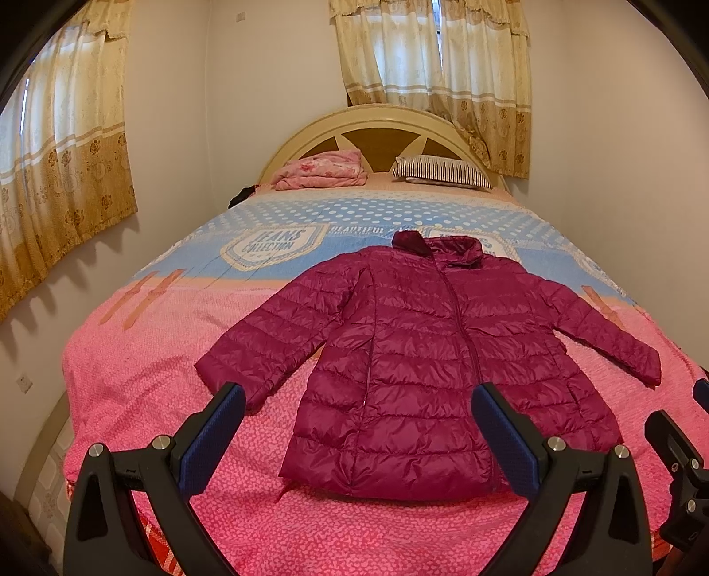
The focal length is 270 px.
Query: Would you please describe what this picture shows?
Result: A magenta quilted jacket is spread out on a bed with pink and blue bedding in a curtained bedroom, with dark gripper jaws visible in the foreground.
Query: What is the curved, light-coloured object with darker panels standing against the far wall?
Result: A headboard.
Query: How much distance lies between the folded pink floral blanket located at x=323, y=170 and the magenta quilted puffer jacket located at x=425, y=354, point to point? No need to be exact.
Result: 140 centimetres
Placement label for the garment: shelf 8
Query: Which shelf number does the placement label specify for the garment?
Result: The label specifies shelf 8.
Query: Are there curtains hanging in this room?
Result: Yes, there are.
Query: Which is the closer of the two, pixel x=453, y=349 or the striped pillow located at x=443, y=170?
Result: Pixel x=453, y=349
